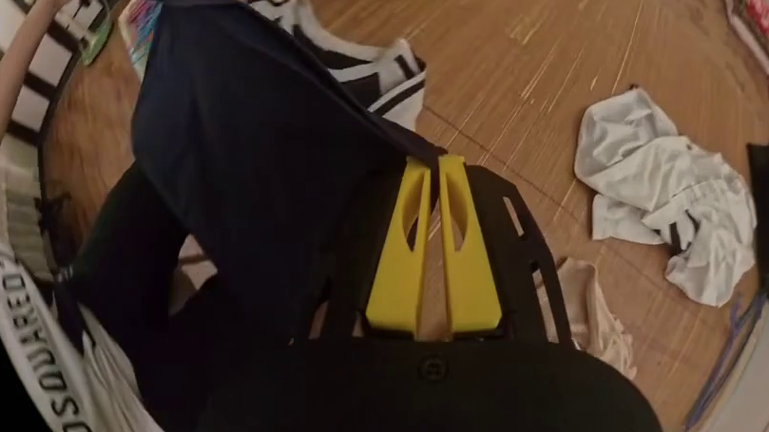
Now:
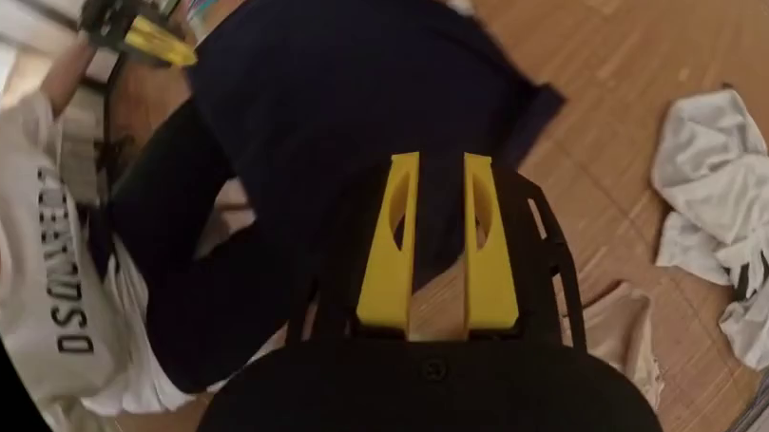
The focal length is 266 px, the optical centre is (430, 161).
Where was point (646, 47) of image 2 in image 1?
[560, 67]
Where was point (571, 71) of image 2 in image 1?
[499, 95]
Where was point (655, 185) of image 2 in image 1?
[578, 176]
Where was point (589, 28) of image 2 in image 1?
[511, 56]
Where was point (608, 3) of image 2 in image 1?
[526, 33]
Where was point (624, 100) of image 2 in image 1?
[544, 113]
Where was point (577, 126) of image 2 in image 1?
[508, 139]
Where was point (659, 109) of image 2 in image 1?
[575, 115]
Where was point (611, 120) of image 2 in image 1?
[535, 130]
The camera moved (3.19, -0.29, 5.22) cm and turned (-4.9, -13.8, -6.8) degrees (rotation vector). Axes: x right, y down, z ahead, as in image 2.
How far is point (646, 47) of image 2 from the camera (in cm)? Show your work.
Match in image 1: (560, 67)
Lens distortion: too large to triangulate
Depth by eye ≈ 28.0 cm
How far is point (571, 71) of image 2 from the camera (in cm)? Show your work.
Match in image 1: (499, 95)
Lens distortion: too large to triangulate
Depth by eye ≈ 29.1 cm
